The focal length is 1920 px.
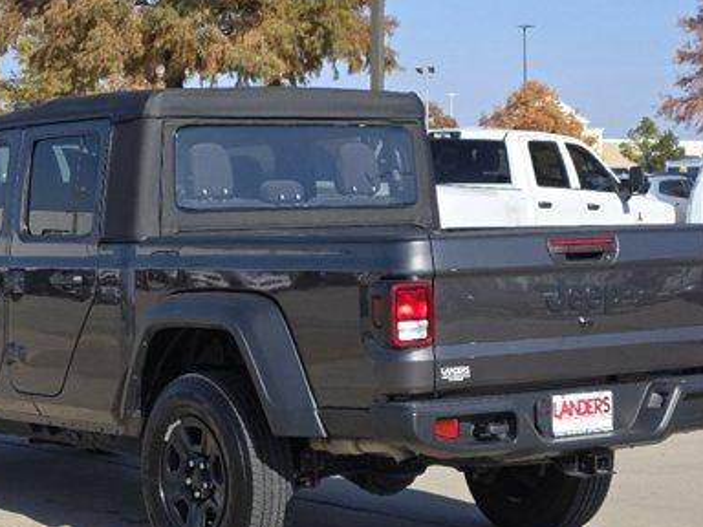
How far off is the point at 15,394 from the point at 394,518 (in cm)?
186

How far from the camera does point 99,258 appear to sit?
796 cm

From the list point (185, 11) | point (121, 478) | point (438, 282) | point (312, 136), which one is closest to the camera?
point (438, 282)

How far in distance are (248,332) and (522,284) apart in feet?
3.35

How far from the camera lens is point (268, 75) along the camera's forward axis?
3352 cm

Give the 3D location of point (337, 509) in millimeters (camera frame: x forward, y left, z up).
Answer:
(9194, 66, -1182)

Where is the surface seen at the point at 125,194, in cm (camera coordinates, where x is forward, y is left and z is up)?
(793, 94, 29)

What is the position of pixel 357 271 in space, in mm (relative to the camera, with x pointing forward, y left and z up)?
(6781, -23, -29)

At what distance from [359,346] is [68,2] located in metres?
27.1

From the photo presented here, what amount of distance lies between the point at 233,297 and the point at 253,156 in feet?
3.97

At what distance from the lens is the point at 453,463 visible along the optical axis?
710 centimetres

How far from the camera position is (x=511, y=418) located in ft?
22.7

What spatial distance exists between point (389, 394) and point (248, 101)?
2010mm

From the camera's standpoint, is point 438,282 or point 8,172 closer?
point 438,282

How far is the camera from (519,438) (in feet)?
22.6

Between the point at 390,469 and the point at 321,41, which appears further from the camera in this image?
the point at 321,41

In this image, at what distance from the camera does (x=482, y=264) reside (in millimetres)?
6875

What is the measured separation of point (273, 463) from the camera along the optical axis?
7.20 metres

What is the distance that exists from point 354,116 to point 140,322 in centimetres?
158

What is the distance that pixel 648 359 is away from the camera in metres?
7.42

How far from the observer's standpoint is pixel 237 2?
3395cm

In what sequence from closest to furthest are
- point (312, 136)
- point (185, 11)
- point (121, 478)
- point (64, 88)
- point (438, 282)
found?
1. point (438, 282)
2. point (312, 136)
3. point (121, 478)
4. point (185, 11)
5. point (64, 88)

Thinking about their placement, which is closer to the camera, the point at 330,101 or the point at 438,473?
the point at 330,101
